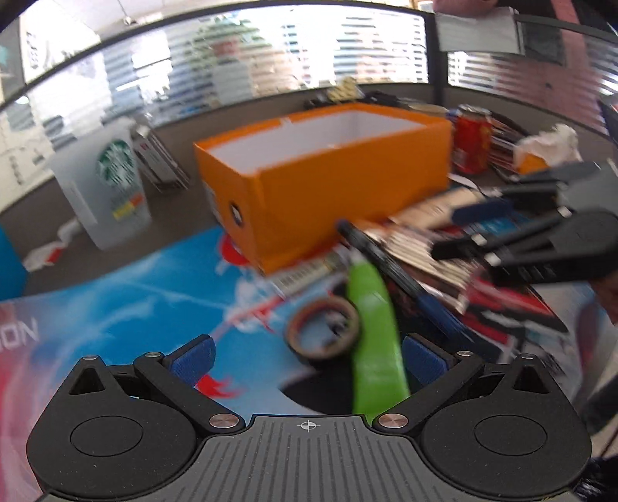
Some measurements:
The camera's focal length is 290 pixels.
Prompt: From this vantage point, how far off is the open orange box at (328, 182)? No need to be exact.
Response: about 26 cm

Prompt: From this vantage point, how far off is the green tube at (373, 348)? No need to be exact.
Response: about 19 cm

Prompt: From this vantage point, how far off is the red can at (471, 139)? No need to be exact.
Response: about 38 cm

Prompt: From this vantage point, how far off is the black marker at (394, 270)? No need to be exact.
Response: about 23 cm

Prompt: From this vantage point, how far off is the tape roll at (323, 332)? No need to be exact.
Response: about 22 cm

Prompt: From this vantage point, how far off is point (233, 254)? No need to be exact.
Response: about 32 cm

